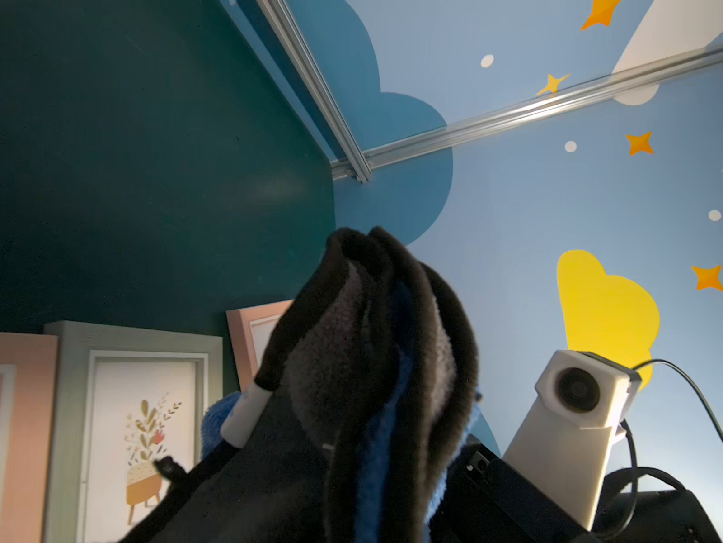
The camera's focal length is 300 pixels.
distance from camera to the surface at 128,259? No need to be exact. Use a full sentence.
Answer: The camera's distance to the surface at 128,259 comes out to 27 centimetres.
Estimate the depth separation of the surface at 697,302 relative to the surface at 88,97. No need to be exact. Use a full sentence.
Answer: Along the optical axis, the surface at 697,302 lies beyond the surface at 88,97 by 30 centimetres.
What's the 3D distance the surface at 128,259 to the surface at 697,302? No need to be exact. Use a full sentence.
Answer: The real-world distance between the surface at 128,259 and the surface at 697,302 is approximately 90 centimetres.
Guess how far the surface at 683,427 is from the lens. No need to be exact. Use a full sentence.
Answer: The surface at 683,427 has a depth from the camera of 54 centimetres.
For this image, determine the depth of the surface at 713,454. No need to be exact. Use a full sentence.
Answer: Relative to the camera, the surface at 713,454 sits at a depth of 52 centimetres.
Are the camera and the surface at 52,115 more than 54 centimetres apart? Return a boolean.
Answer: false
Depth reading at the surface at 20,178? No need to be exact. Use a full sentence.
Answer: Along the camera's viewing axis, the surface at 20,178 is 21 centimetres out.
